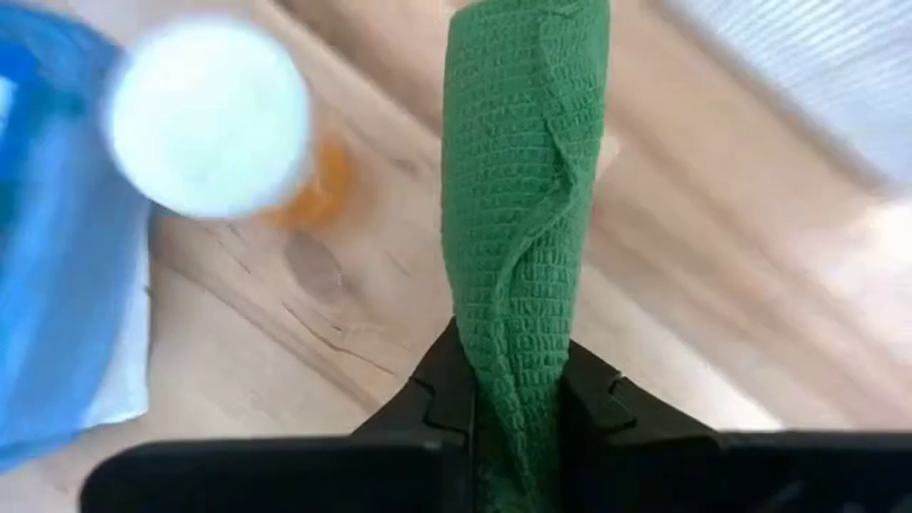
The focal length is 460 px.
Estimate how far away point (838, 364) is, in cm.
18.1
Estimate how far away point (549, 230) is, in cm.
8.0
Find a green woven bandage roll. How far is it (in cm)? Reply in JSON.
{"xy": [520, 214], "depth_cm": 8.1}
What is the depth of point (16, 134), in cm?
12.1
